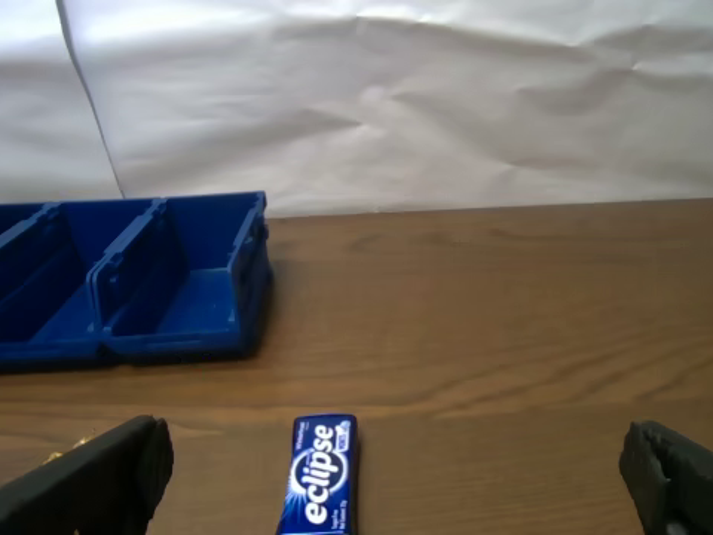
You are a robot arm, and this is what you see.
Does aligning the hand with the blue pack located at (320, 507) involve moving right?
No.
Tell me whether the blue pack located at (320, 507) is above or below the gripper axis in the wrist view, and how far. In centimeters, please. Round it. Reply in plain English.
I'd say 14 cm down.
